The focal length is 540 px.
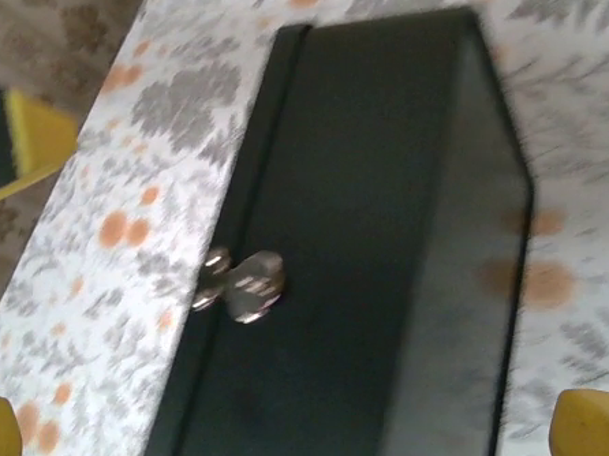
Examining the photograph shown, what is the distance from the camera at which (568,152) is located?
12.98 inches

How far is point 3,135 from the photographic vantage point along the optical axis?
19.9 cm

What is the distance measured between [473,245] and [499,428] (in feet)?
0.43

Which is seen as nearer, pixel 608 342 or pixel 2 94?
pixel 2 94

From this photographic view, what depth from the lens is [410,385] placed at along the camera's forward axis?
16.5 cm

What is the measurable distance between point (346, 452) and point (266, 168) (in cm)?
10.6

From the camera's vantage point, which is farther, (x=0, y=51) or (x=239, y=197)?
(x=0, y=51)

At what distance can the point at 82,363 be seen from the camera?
0.49 m

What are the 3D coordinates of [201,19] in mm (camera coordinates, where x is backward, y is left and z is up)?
(-590, 117, 235)

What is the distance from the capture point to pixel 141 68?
0.62 m

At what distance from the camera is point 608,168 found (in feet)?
1.03

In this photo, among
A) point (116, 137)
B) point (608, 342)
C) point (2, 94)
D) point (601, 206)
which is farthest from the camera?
point (116, 137)

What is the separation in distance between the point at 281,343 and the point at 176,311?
0.958ft

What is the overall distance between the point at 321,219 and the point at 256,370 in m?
0.06

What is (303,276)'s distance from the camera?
0.18 m

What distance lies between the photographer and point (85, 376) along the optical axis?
478 millimetres

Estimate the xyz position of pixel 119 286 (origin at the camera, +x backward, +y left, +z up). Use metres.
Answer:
(-0.498, 0.176, -0.055)

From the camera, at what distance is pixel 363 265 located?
173 mm

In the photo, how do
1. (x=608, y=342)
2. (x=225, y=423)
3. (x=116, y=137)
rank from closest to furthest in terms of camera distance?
(x=225, y=423) < (x=608, y=342) < (x=116, y=137)

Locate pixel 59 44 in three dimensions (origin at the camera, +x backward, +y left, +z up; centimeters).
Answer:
(-67.9, 32.4, 24.2)

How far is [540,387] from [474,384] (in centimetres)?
7.6

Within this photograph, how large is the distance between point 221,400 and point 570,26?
333 millimetres

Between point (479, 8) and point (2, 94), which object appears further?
point (479, 8)
